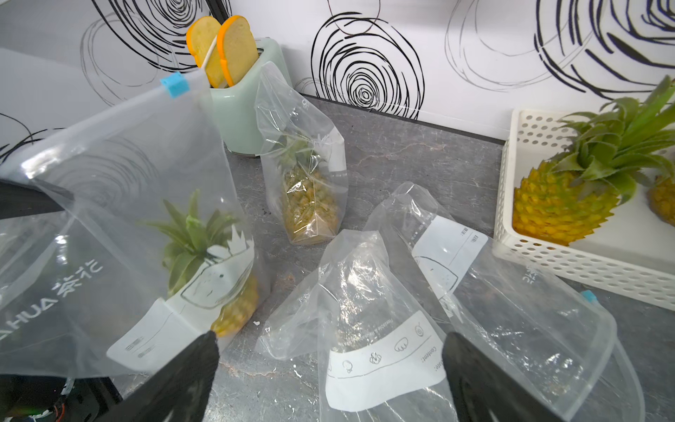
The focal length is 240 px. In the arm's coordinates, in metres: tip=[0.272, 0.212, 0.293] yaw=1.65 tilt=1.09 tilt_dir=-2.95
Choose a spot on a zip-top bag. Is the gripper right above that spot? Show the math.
Zip-top bag: at (120, 204)
Spot straight below the gripper: (362, 369)
Error right in the picture ≈ -0.165 m
Error up in the picture ≈ 0.090 m
Picture right, in the arm's axes = (cos(yaw), sin(yaw)) = (cos(1.65), sin(1.65)) = (-0.079, 0.997)
Picture up, in the arm's axes = (-sin(yaw), cos(yaw)) = (-0.997, -0.079)
Move = error right * picture right + error up * picture up = -0.165 * (-0.079, 0.997) + 0.090 * (-0.997, -0.079) = (-0.077, -0.172) m
Target = tip + move = (0.272, 0.212) + (-0.077, -0.172) = (0.195, 0.040) m
Distance to move = sqrt((-0.077)^2 + (-0.172)^2) = 0.188 m
Lined up (within 0.02 m)? 0.188 >= 0.02, so no
